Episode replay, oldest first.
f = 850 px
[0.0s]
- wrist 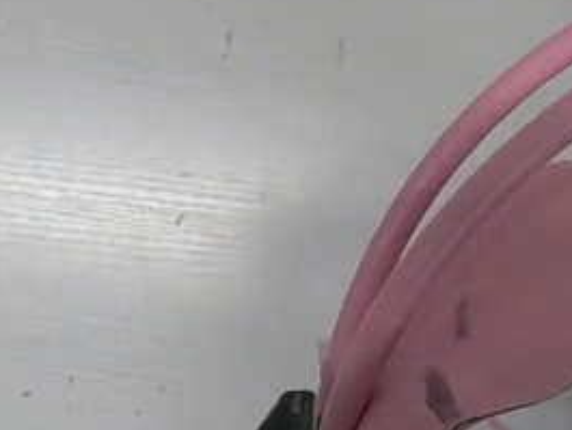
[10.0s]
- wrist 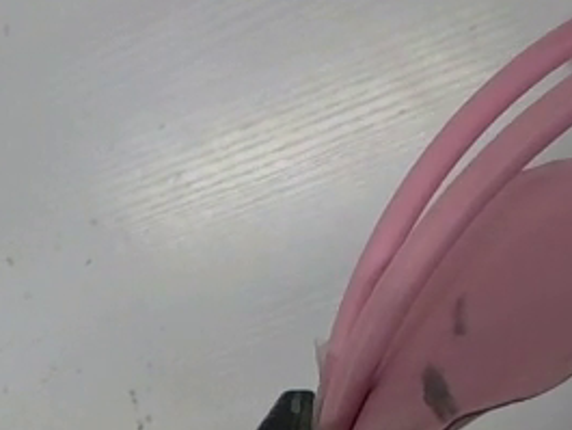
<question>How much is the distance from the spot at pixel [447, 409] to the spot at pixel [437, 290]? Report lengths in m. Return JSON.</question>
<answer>{"value_m": 0.016}</answer>
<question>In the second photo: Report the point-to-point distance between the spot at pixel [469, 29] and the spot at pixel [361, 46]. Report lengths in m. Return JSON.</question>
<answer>{"value_m": 0.047}</answer>
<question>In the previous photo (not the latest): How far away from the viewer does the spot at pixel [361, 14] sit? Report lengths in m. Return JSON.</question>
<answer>{"value_m": 0.504}</answer>
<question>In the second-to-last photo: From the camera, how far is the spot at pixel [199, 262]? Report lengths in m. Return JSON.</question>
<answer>{"value_m": 0.498}</answer>
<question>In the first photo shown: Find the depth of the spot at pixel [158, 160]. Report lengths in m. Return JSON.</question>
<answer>{"value_m": 0.499}</answer>
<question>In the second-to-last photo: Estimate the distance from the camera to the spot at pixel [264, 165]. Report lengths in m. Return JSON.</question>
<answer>{"value_m": 0.500}</answer>
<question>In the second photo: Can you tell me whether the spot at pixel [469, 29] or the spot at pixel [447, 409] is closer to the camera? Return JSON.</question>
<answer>{"value": "spot at pixel [447, 409]"}</answer>
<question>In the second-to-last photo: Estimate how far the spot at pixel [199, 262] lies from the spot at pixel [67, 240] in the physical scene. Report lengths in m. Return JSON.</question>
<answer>{"value_m": 0.074}</answer>
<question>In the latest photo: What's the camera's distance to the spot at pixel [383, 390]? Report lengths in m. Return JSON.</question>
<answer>{"value_m": 0.103}</answer>
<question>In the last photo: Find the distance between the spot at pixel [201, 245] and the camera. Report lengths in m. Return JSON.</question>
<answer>{"value_m": 0.410}</answer>
